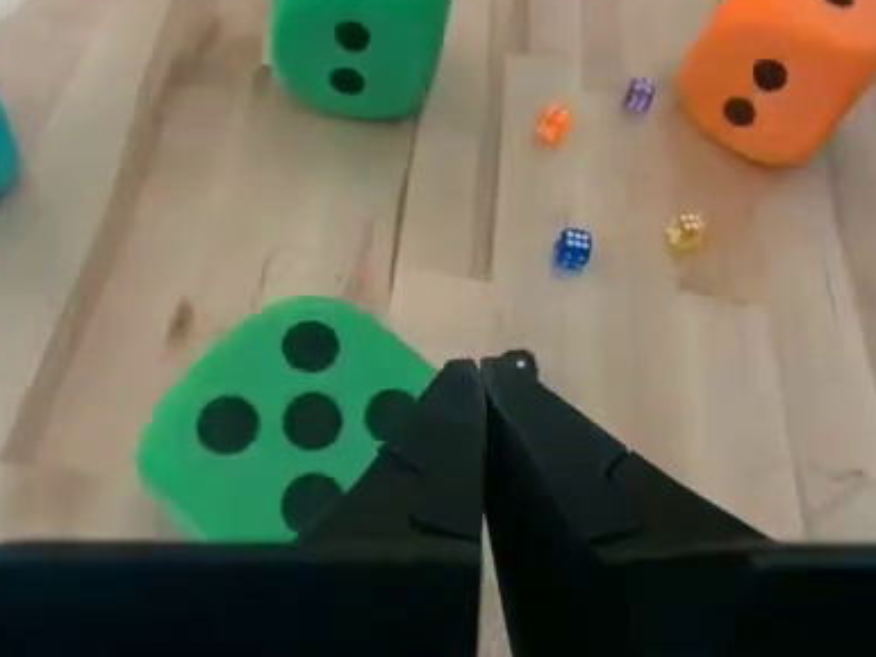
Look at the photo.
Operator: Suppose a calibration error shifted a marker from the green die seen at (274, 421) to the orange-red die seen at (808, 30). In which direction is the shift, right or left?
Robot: right
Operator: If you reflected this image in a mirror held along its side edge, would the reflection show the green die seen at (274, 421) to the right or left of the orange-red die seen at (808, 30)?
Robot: right
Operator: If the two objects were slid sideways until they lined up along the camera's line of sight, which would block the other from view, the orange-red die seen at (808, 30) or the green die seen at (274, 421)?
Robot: the green die
